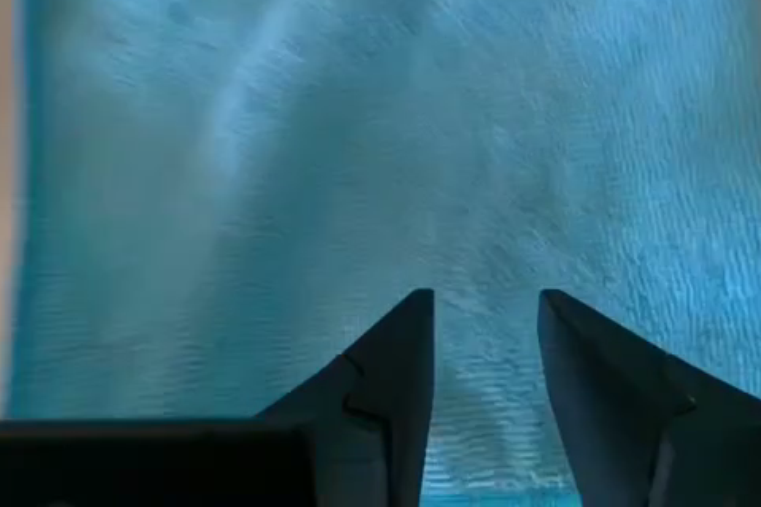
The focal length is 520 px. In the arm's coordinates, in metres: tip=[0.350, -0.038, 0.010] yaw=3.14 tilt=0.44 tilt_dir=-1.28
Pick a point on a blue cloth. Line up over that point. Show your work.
Blue cloth: pixel (410, 142)
Going straight down, the gripper lands at: (499, 306)
Error right in the image: about -0.022 m
Error up in the image: about 0.043 m
Image right, in the arm's axes = (cos(yaw), sin(yaw)) = (cos(3.14), sin(3.14)) = (-1.000, 0.002)
Image up, in the arm's axes = (-sin(yaw), cos(yaw)) = (-0.002, -1.000)
Move = error right * image right + error up * image up = -0.022 * (-1.000, 0.002) + 0.043 * (-0.002, -1.000) = (0.022, -0.043) m
Goal = tip + move = (0.350, -0.038) + (0.022, -0.043) = (0.372, -0.081) m
Length of the move = sqrt(0.022^2 + (-0.043)^2) = 0.048 m
Lined up before the move (within 0.02 m)? 0.048 >= 0.02, so no
